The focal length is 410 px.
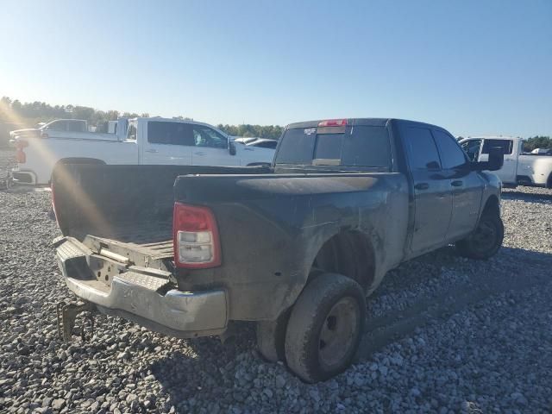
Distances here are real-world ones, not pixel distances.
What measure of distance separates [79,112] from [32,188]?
55.8 metres

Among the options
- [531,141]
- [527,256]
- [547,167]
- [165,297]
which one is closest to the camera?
[165,297]

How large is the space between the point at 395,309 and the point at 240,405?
7.19 ft

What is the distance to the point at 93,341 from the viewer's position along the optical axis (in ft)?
11.3

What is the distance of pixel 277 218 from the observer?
8.49 ft

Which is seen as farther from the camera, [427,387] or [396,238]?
[396,238]

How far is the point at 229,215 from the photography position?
2.40 meters

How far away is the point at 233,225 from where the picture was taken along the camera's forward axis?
7.90 ft

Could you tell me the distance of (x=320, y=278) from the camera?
2.97 meters

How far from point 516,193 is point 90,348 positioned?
54.0ft

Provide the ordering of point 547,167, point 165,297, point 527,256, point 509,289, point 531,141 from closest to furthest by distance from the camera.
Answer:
point 165,297
point 509,289
point 527,256
point 547,167
point 531,141

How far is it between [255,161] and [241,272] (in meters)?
9.55

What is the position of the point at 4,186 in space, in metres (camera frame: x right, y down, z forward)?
(-8.81, -0.66, 13.17)

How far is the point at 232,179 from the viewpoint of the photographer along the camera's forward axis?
8.29 ft

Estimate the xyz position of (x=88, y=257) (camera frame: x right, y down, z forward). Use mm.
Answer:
(-1472, 396, 3184)

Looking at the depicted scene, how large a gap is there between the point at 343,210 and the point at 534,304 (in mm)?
3016

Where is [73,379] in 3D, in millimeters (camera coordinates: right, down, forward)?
(-1458, 1247, 2926)

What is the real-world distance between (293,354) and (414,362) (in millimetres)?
1117

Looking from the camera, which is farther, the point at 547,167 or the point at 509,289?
the point at 547,167

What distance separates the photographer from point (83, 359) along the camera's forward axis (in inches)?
126

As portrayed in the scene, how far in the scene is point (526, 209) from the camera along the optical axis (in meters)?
11.5

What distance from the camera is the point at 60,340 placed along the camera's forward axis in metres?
3.45
